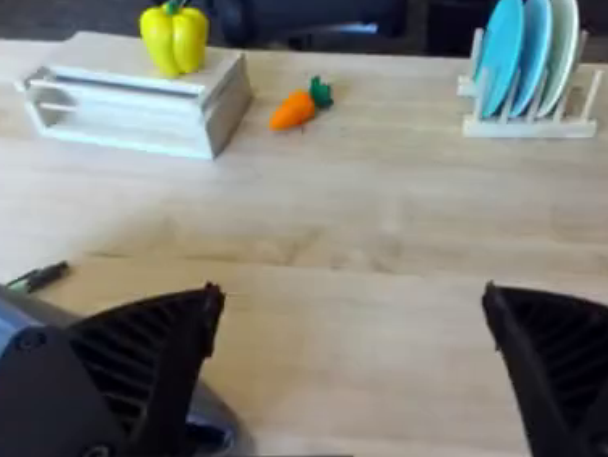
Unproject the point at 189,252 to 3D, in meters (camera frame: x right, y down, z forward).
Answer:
(-0.094, 0.020, 0.496)

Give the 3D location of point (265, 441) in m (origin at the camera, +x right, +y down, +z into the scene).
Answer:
(-0.025, 0.139, 0.384)

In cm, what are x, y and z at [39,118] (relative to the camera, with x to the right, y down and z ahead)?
(-25.8, -10.8, 60.2)

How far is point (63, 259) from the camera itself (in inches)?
19.84

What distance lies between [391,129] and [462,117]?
0.075m

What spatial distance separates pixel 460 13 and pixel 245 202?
1.156m

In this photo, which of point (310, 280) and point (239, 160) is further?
point (239, 160)

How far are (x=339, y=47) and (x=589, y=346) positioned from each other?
1.696m

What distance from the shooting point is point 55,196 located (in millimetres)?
556

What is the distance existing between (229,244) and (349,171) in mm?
132

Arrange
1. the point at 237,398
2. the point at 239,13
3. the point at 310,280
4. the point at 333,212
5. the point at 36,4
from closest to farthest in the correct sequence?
the point at 237,398 → the point at 310,280 → the point at 333,212 → the point at 239,13 → the point at 36,4

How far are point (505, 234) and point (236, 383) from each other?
0.814 ft

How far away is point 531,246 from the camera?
47.2 cm

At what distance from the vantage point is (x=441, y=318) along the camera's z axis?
43.3 cm

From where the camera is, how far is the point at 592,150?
54.4 cm

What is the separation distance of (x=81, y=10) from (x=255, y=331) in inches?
107.65

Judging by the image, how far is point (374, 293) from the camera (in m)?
0.452

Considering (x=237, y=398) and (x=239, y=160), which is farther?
(x=239, y=160)

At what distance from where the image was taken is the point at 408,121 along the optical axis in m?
0.592

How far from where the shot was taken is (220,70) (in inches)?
22.69

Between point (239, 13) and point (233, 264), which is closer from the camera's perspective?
point (233, 264)

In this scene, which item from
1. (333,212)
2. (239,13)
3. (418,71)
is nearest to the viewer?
(333,212)

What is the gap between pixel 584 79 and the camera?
23.90 inches
